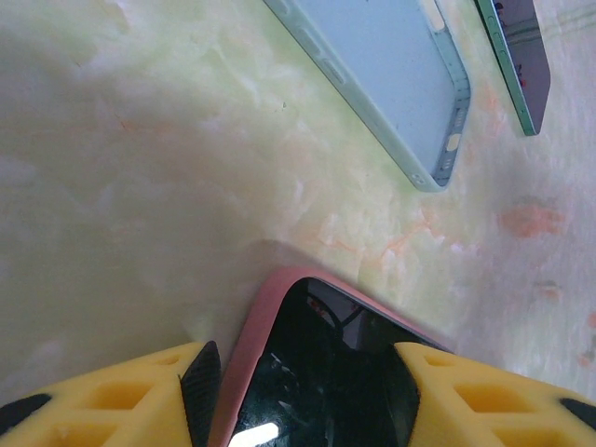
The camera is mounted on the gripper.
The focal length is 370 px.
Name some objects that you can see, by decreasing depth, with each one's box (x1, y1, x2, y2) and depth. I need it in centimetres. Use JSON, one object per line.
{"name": "green smartphone", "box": [476, 0, 550, 136], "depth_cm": 24.2}
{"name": "light blue phone case", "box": [264, 0, 471, 192], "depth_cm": 16.4}
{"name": "smartphone in pink case", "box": [210, 268, 447, 447], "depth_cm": 11.1}

